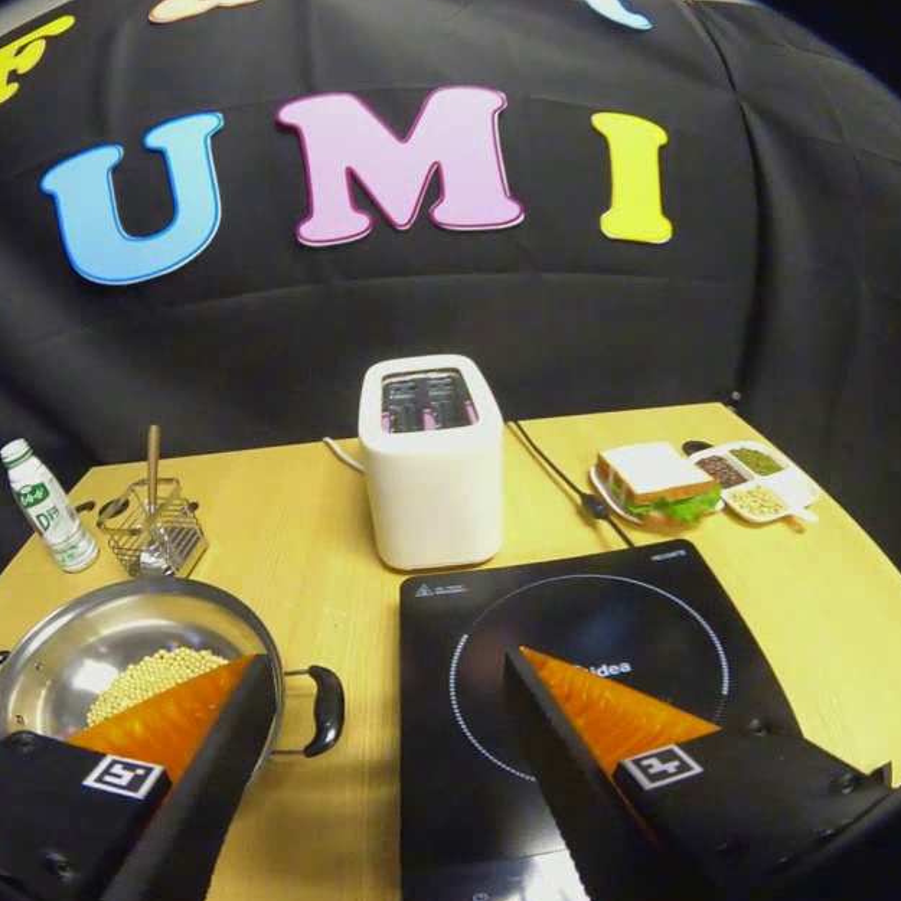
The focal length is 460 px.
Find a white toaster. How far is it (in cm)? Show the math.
Location: (428, 424)
Edge pixels: (365, 466), (501, 456)
Apparent size = sqrt((501 - 365)**2 + (466 - 456)**2) = 136 px
Real size ~ 11.5 cm
Depth = focal length * real size / apparent size = 460 * 11.5 / 136 = 38.9 cm
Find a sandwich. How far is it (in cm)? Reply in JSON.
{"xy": [659, 486], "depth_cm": 42.6}
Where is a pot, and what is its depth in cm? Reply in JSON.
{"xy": [146, 616], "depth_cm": 35.8}
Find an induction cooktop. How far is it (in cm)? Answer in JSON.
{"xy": [627, 611], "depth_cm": 30.3}
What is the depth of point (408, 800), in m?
0.204
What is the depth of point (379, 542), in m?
0.445
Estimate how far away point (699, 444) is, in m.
0.542
